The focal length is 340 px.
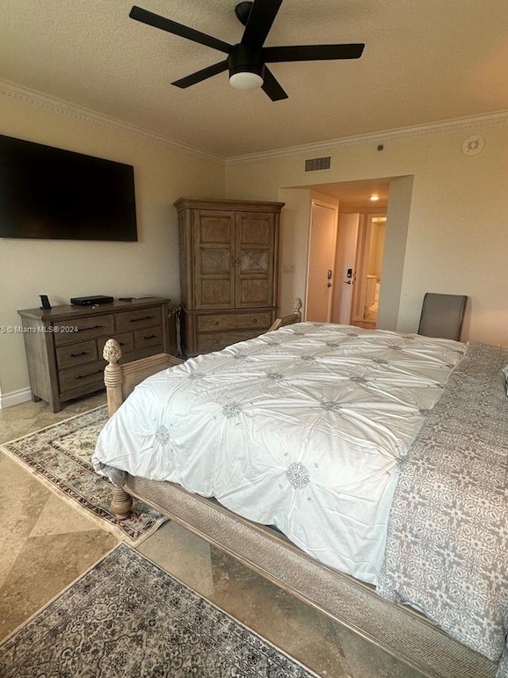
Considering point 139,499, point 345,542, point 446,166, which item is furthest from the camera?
point 446,166

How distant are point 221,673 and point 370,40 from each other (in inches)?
129

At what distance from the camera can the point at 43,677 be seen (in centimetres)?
116

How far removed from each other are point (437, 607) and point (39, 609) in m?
1.47

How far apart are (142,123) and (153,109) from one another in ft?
1.43

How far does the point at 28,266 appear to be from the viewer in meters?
3.00

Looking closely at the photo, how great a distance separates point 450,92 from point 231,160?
9.48 feet

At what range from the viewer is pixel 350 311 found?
633 centimetres

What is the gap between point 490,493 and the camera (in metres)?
0.92

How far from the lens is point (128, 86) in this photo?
2.70 meters

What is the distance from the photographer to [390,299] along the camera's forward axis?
4137mm

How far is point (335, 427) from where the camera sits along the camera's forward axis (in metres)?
1.22

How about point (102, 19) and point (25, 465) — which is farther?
point (25, 465)

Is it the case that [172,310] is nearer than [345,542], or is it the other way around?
[345,542]

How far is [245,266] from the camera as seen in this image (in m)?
4.24

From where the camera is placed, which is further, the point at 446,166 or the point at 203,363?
the point at 446,166

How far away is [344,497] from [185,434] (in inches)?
26.5

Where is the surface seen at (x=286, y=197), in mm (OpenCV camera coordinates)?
(447, -1957, 4619)

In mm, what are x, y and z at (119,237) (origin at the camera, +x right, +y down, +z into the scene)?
(-1472, -1110, 3627)

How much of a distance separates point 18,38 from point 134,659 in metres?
3.35

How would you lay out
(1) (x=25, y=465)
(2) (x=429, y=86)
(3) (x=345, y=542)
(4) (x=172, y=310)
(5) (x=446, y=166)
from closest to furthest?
(3) (x=345, y=542), (1) (x=25, y=465), (2) (x=429, y=86), (5) (x=446, y=166), (4) (x=172, y=310)

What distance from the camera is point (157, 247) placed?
413 centimetres

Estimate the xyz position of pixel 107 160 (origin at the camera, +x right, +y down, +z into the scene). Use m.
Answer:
(-1.51, -1.84, 3.39)
